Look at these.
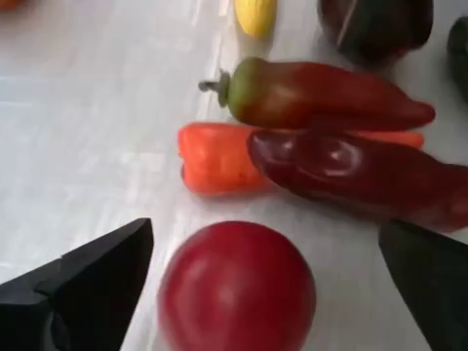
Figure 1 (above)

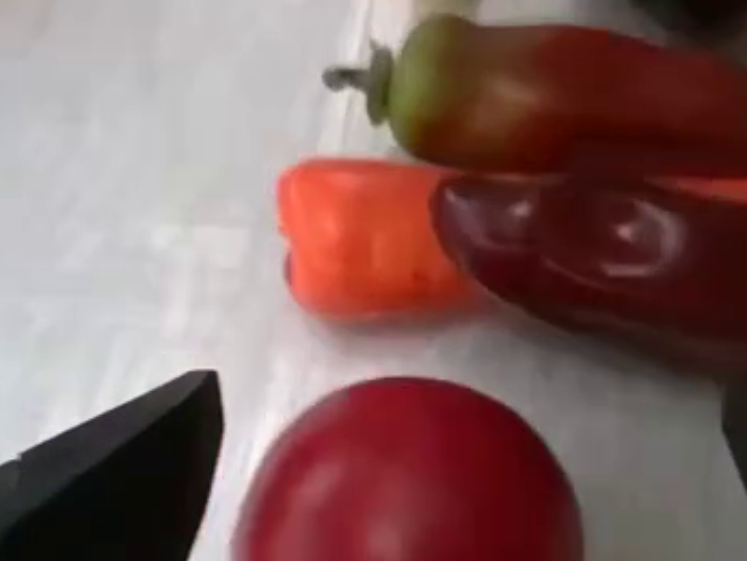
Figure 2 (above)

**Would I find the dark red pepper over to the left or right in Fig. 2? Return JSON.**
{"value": "right"}

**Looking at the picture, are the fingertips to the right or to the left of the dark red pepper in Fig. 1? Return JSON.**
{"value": "left"}

